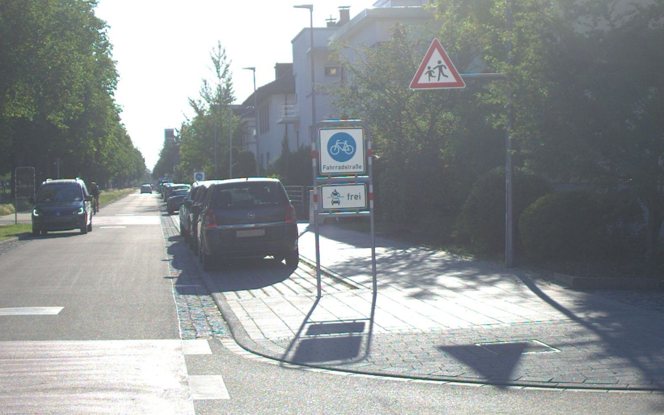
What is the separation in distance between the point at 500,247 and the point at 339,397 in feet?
48.7

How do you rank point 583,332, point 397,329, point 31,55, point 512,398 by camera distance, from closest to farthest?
1. point 512,398
2. point 583,332
3. point 397,329
4. point 31,55

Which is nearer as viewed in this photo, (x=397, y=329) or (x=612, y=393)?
(x=612, y=393)

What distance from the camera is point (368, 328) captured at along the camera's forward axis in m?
15.1

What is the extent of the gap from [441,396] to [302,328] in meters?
5.23

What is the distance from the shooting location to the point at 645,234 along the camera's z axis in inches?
913

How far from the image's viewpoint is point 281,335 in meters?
14.9

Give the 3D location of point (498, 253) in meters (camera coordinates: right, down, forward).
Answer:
(2.83, 0.77, 24.63)

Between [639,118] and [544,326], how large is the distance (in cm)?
649

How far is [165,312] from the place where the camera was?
714 inches

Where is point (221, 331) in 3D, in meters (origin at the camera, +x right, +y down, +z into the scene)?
(-1.20, 1.32, 15.73)

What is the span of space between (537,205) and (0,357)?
13.0 metres

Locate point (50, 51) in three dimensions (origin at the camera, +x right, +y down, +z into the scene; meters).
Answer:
(-10.81, -5.95, 55.92)

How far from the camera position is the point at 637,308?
16177mm

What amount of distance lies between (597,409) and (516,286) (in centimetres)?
931

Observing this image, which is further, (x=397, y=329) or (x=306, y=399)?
(x=397, y=329)

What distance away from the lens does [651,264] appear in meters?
19.8

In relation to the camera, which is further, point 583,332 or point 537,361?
point 583,332

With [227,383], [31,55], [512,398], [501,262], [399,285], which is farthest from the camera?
[31,55]

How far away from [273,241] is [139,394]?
49.5ft

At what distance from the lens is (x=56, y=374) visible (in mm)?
11806

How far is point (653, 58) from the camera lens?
19.2m

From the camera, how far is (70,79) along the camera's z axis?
56.1 m
